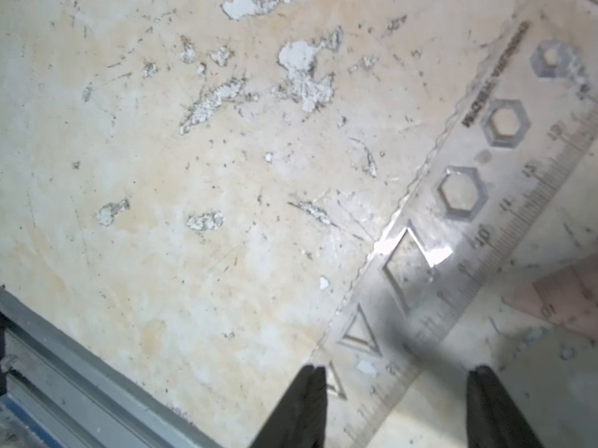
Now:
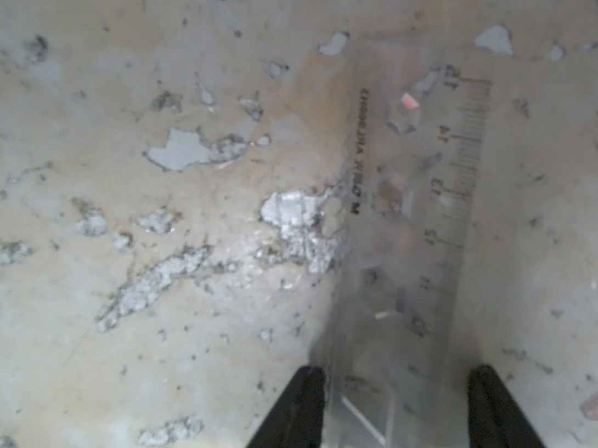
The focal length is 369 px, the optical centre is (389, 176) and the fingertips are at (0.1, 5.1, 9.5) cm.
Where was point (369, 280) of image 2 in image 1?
[340, 122]
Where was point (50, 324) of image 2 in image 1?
[157, 124]
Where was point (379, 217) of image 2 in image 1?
[355, 69]
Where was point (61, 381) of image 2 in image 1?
[156, 167]
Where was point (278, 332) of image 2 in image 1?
[276, 156]
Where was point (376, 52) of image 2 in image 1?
out of view
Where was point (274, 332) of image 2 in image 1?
[274, 156]
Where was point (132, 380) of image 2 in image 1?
[190, 174]
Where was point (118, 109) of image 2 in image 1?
out of view
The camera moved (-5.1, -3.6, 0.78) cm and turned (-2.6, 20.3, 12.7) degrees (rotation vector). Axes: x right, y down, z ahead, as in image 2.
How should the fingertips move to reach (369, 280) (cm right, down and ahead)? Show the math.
Match in image 1: (340, 122)
Lens distortion: small
With the camera's turn undone = (340, 122) rotated by (2.6, -20.3, -12.7) degrees = (179, 126)
Parallax in x = 179 - 369 = -190 px
Pixels from centre = 179 - 389 = -210 px
Depth = (focal length × move right - pixels from centre × move ahead) / parallax = (369 × (-5.1) - (-210) × 0.78) / (-190) = (-1881.9 - (-163.8)) / (-190) = -1718.1 / (-190) = 9.0 cm
Right of the camera ≈ -0.5 cm
Down from the camera ≈ 2.4 cm
Offset = (right, down, depth) - fingertips = (-0.5, 2.4, 9.0) - (0.1, 5.1, 9.5) = (-0.6, -2.7, -0.5) cm
If I closed now, would that point be between the fingertips? no
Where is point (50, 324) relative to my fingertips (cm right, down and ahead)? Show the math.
Match in image 1: (157, 124)
Lens distortion: small
With the camera's turn undone = (157, 124) rotated by (2.6, -20.3, -12.7) degrees = (-105, 175)
Parallax in x = -105 - 50 = -155 px
Pixels from centre = -105 - 389 = -494 px
Depth = (focal length × move right - pixels from centre × move ahead) / parallax = (369 × (-5.1) - (-494) × 0.78) / (-155) = (-1881.9 - (-385.32)) / (-155) = -1496.58 / (-155) = 9.7 cm
Right of the camera ≈ -9.0 cm
Down from the camera ≈ 3.7 cm
Offset = (right, down, depth) - fingertips = (-9.0, 3.7, 9.7) - (0.1, 5.1, 9.5) = (-9.1, -1.4, 0.2) cm
If I closed now, would that point be between the fingertips? no
